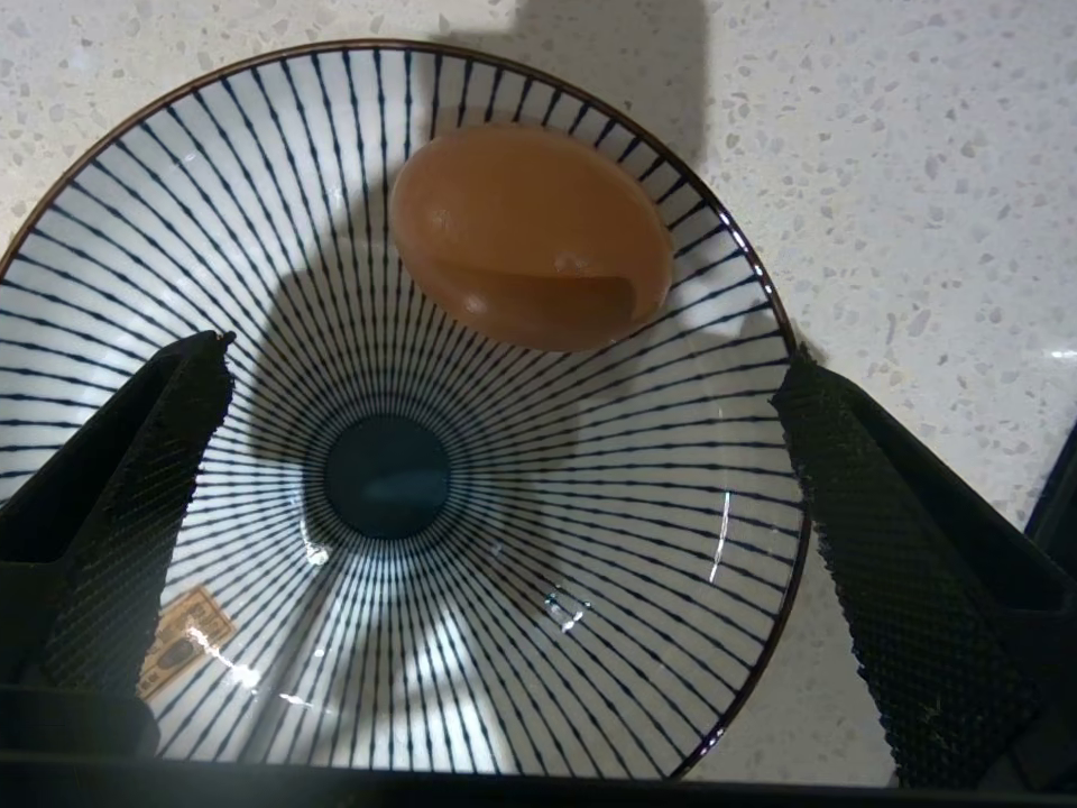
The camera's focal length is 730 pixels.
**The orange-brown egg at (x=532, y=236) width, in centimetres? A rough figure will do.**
6cm

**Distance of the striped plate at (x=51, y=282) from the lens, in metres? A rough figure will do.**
0.15m

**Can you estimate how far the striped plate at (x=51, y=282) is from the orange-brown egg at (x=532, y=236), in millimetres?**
101mm

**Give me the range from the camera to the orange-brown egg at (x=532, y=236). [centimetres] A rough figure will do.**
14cm

